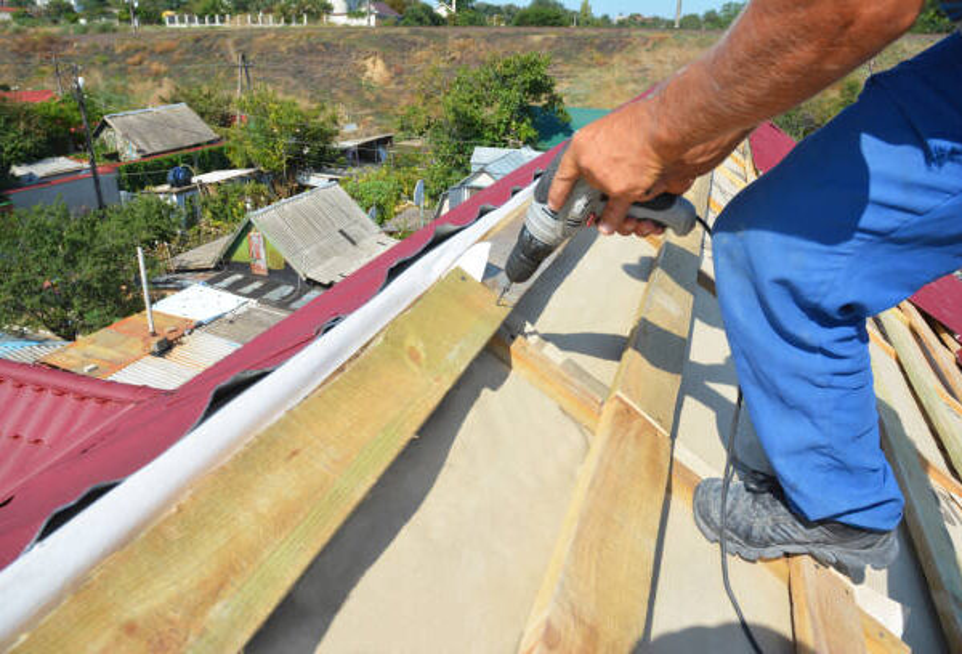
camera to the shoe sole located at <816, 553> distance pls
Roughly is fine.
87 cm
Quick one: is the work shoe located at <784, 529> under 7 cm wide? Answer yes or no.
no
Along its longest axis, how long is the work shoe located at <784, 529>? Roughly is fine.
28 cm
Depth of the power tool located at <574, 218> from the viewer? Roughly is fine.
95 cm
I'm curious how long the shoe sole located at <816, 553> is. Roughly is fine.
25 cm
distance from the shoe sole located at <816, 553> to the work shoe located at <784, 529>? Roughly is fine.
5 cm
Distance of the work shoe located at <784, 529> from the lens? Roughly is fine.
88 cm
